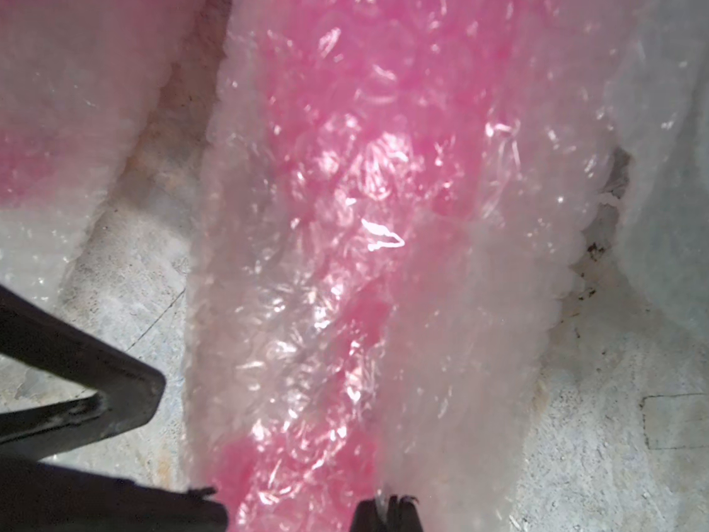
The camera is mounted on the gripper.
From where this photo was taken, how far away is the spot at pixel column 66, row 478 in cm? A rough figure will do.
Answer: 7 centimetres
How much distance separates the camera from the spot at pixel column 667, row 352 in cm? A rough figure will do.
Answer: 14 centimetres
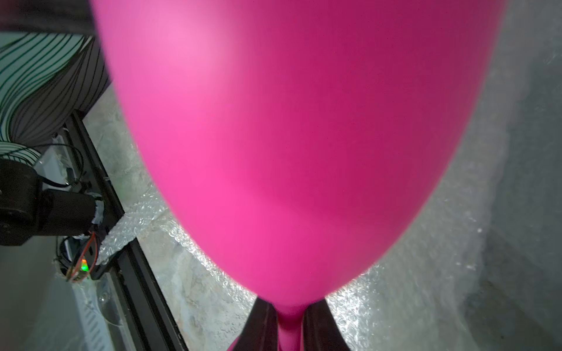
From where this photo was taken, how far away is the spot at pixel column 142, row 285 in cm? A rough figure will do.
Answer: 26 centimetres
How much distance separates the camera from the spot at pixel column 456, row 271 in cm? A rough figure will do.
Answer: 16 centimetres
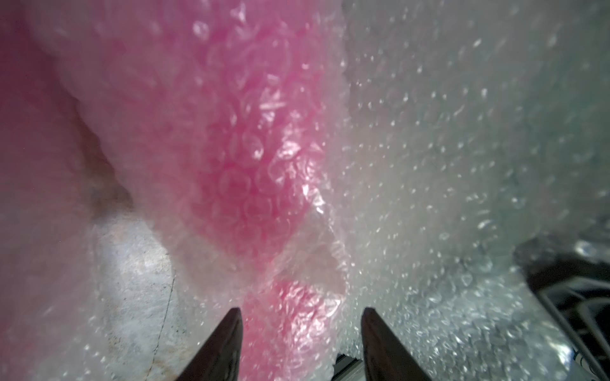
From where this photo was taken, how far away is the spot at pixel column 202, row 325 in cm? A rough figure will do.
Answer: 16 centimetres
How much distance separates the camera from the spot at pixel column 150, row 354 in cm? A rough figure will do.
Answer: 15 centimetres
